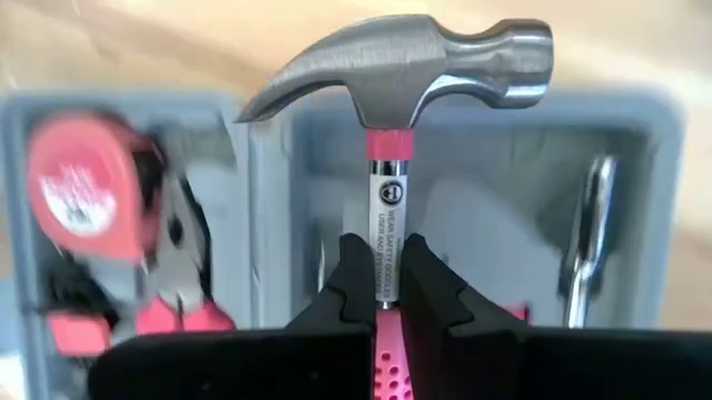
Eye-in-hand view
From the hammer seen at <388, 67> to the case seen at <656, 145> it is ten centimetres.
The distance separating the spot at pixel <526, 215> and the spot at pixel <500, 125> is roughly three centimetres.
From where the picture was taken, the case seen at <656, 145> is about twelve centimetres away.
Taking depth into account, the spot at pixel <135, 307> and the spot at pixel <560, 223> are nineteen centimetres apart.
